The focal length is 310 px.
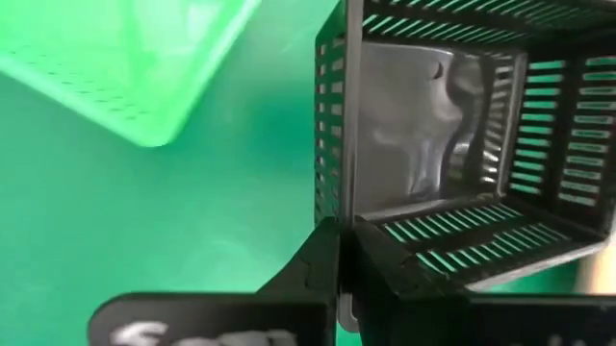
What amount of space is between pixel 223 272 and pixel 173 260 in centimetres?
3.6

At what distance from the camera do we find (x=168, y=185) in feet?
0.670

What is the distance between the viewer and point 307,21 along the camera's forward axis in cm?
21.3

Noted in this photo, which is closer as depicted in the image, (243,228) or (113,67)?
(113,67)

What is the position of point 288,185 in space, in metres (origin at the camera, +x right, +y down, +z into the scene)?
(-0.015, 0.007, 0.231)

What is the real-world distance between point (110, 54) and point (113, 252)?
0.401ft

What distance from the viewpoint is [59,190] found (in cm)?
18.4

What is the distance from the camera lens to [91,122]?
18.3 centimetres

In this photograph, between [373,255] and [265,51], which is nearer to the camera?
[373,255]

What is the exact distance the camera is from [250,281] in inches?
9.29

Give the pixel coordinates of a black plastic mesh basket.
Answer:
[452,144]

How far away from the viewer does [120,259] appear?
20.3 cm

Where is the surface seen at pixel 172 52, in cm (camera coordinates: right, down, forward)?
(-8.2, -7.5, 18.9)

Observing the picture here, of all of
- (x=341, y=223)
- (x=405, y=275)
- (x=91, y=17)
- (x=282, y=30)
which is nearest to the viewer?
(x=405, y=275)

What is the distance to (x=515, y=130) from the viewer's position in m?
0.219

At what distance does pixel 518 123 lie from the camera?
21.8 cm

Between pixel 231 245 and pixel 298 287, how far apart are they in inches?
6.96

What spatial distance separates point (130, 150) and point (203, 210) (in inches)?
2.34
